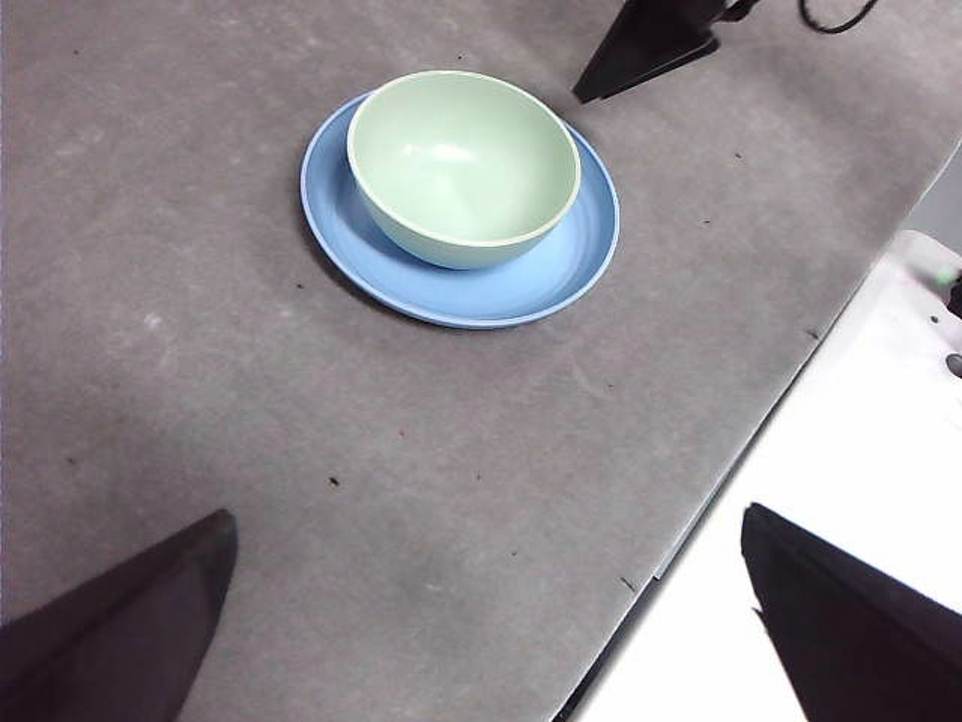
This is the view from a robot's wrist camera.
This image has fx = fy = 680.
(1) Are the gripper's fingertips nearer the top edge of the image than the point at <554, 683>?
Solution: yes
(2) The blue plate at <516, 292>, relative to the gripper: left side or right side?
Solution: right
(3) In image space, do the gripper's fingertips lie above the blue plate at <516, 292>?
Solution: no
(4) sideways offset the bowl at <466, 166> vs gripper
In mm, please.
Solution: 19 left
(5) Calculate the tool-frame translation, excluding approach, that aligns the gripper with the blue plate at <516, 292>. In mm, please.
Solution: 14 right, then 35 down
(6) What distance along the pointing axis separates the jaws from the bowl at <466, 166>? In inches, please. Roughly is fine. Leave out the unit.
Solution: 15
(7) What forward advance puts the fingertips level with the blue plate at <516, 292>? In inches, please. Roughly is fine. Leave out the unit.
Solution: 12
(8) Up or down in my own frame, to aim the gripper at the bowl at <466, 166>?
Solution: up
